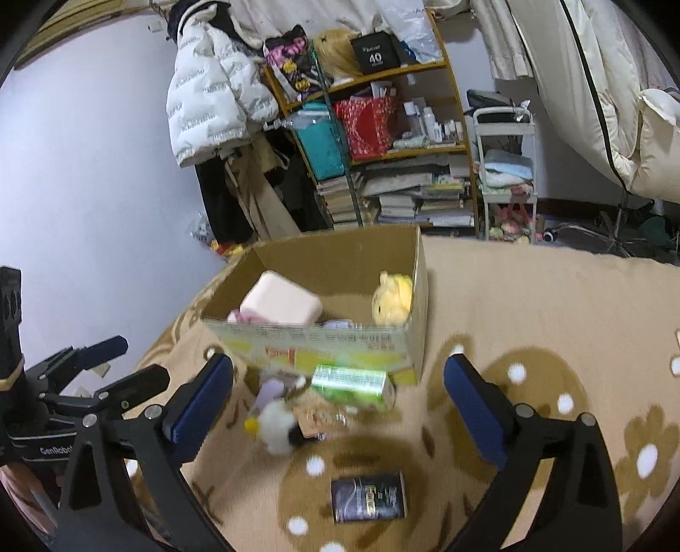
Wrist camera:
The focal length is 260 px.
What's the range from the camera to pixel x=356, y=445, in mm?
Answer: Somewhere near 229mm.
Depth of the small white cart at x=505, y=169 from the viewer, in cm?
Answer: Its depth is about 66.9cm.
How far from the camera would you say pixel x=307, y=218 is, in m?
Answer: I'd estimate 1.335m.
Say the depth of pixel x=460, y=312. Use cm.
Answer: About 30.5cm from the camera.
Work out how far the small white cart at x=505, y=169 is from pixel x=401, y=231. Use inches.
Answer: Estimated: 26.5in.
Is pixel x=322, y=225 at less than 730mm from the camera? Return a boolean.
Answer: False
